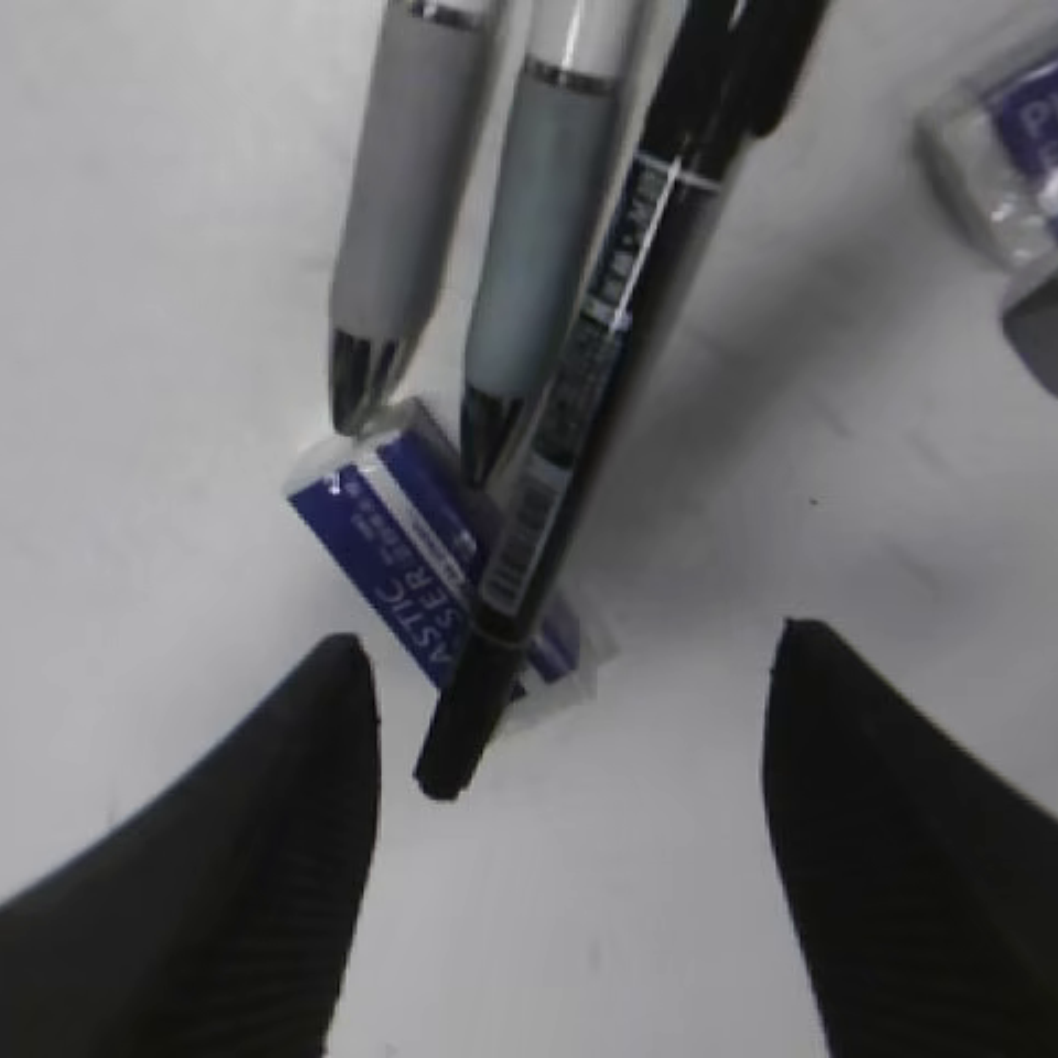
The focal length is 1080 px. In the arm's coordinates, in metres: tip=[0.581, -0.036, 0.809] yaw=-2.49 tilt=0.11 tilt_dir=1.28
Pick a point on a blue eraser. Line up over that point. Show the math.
Blue eraser: pixel (439, 565)
Going straight down, the gripper lands at: (591, 538)
Gap right in the image ≈ -0.020 m
Gap up in the image ≈ 0.002 m
Image right, in the arm's axes = (cos(yaw), sin(yaw)) = (cos(-2.49), sin(-2.49)) = (-0.795, -0.606)
Image up, in the arm's axes = (-sin(yaw), cos(yaw)) = (0.606, -0.795)
Move = gap right × image right + gap up × image up = -0.020 × (-0.795, -0.606) + 0.002 × (0.606, -0.795) = (0.017, 0.011) m
Target = tip + move = (0.581, -0.036) + (0.017, 0.011) = (0.598, -0.025) m
Length of the move = √(0.017² + 0.011²) = 0.02025 m
Lined up before the move (within 0.02 m)? 0.02025 ≥ 0.02, so no
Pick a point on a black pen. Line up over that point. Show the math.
Black pen: pixel (580, 419)
Going straight down, the gripper lands at: (591, 538)
Gap right in the image ≈ -0.001 m
Gap up in the image ≈ 0.025 m
Image right, in the arm's axes = (cos(yaw), sin(yaw)) = (cos(-2.49), sin(-2.49)) = (-0.795, -0.606)
Image up, in the arm's axes = (-sin(yaw), cos(yaw)) = (0.606, -0.795)
Move = gap right × image right + gap up × image up = -0.001 × (-0.795, -0.606) + 0.025 × (0.606, -0.795) = (0.016, -0.019) m
Target = tip + move = (0.581, -0.036) + (0.016, -0.019) = (0.597, -0.055) m
Length of the move = √(0.016² + (-0.019)²) = 0.025 m
Lined up before the move (within 0.02 m)? 0.025 ≥ 0.02, so no
